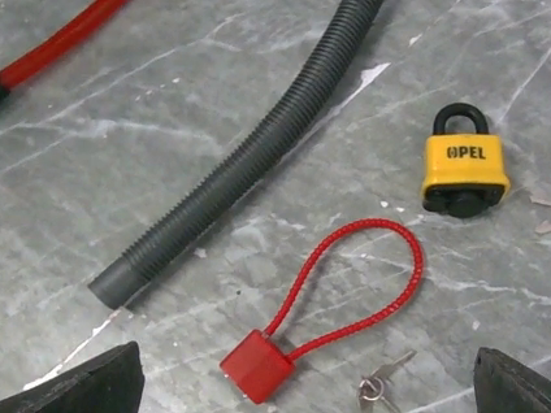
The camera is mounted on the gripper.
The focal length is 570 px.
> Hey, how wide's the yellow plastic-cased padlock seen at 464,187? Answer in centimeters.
5
